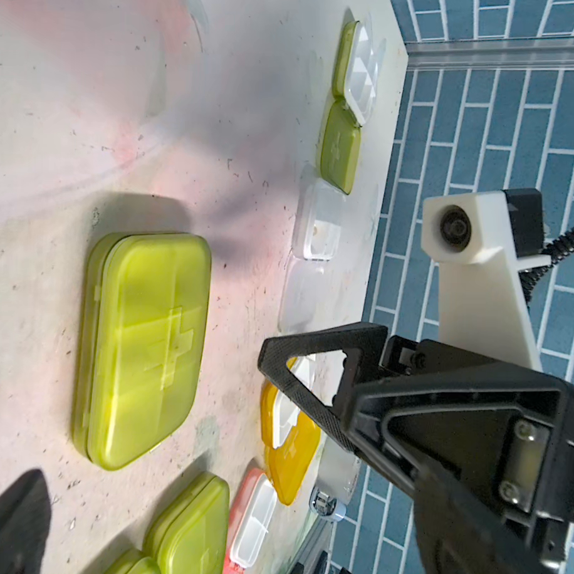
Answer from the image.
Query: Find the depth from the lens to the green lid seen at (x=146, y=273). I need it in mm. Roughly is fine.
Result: Around 184 millimetres
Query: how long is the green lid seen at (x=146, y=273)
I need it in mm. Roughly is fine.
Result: Around 100 millimetres
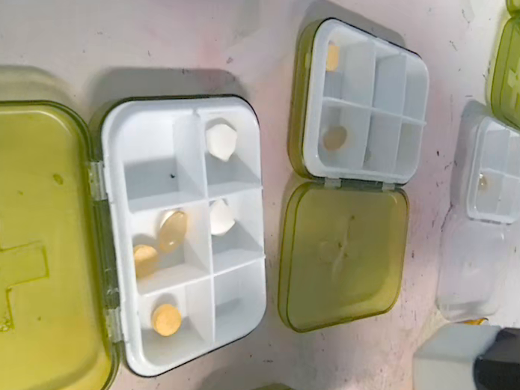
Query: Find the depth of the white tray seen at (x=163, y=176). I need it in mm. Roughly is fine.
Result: Around 177 millimetres
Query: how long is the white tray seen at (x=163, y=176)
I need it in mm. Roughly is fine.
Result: Around 93 millimetres
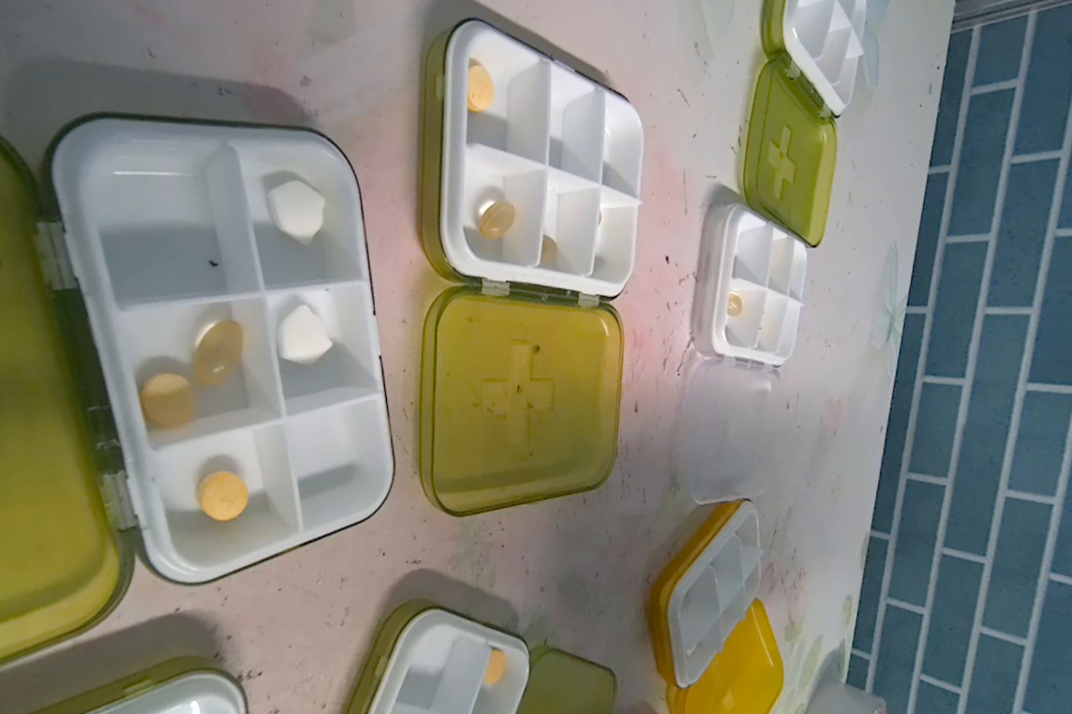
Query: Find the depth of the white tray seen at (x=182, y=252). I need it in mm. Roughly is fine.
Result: Around 136 millimetres
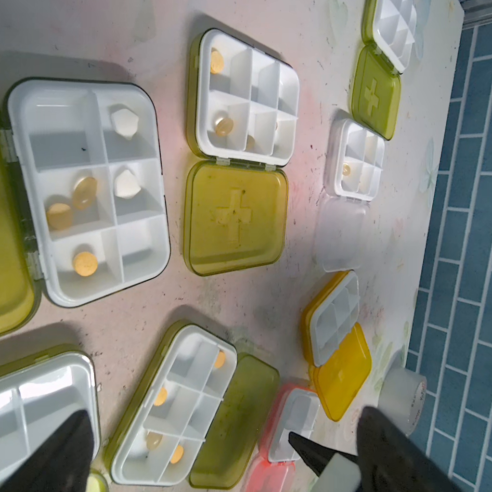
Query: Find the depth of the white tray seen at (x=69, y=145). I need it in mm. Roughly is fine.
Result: Around 141 millimetres
